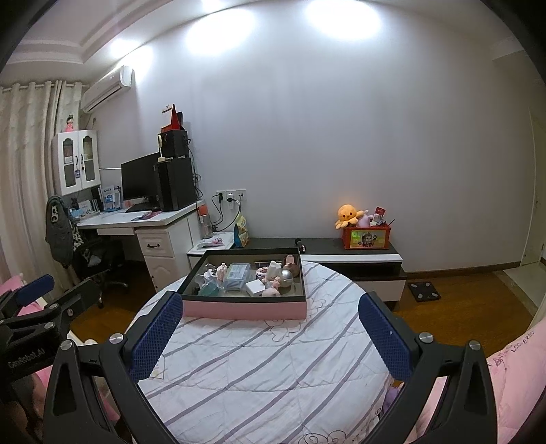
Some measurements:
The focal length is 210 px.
| farther item, the low dark cabinet near column 351, row 253 vs the striped white cloth near column 259, row 369 | low dark cabinet |
| camera-to-orange toy box near column 367, row 237 distance (metres) | 1.32 |
| farther from lens, the surface at column 429, row 306 or the white block near column 257, row 287 | surface at column 429, row 306 |
| the surface at column 145, row 204 depth beyond the surface at column 274, row 400 (metres) | 1.43 |
| further back: the surface at column 214, row 64 or the surface at column 134, row 180 | surface at column 134, row 180 |
| the surface at column 217, row 156 observed depth (metres) | 1.54 |
